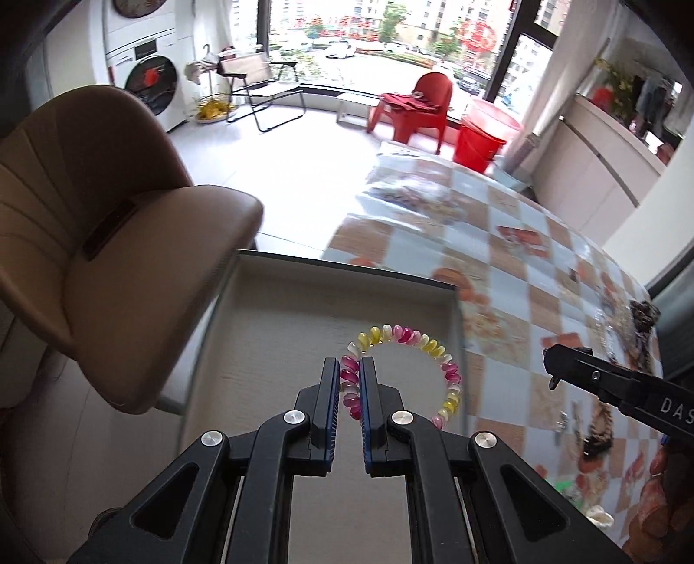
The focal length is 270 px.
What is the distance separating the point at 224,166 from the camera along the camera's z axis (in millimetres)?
1242

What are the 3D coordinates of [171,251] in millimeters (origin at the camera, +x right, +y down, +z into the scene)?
(-322, -80, 399)

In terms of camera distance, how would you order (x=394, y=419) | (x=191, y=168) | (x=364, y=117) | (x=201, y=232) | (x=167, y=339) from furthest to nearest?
(x=364, y=117) → (x=191, y=168) → (x=201, y=232) → (x=167, y=339) → (x=394, y=419)

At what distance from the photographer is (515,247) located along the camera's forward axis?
1.095ft

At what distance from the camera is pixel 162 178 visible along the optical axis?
46.4cm

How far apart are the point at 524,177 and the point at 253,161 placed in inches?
68.65

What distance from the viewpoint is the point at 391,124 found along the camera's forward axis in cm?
169.9

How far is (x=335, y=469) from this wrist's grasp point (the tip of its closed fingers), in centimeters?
10.9

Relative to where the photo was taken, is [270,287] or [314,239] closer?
[270,287]

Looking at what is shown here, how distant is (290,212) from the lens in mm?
1105

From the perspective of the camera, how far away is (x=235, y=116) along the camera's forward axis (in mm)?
1579

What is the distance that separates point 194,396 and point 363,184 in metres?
0.33

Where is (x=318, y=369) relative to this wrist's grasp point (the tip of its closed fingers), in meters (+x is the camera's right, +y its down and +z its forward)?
(-0.026, 0.026, 0.084)

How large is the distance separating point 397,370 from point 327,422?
157 mm

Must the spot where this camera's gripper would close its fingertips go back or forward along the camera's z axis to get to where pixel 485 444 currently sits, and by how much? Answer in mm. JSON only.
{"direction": "back", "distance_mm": 71}

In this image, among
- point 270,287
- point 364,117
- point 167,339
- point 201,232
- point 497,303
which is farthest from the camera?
point 364,117

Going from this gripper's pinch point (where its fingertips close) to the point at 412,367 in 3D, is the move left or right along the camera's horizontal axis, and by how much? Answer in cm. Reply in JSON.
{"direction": "right", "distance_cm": 5.5}

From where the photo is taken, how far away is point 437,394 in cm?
21.6

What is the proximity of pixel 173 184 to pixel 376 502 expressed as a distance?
0.68 m

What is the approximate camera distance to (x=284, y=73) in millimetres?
1456

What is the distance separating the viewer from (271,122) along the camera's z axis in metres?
1.54

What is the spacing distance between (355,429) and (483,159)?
5.727 feet

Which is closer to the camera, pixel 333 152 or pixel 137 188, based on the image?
pixel 137 188

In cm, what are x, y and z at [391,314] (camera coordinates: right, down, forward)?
(3.9, 1.7, 24.9)

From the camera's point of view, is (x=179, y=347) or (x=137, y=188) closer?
(x=179, y=347)

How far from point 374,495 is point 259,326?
0.17m

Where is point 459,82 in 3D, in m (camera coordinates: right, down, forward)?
(0.772, -1.509, 1.317)
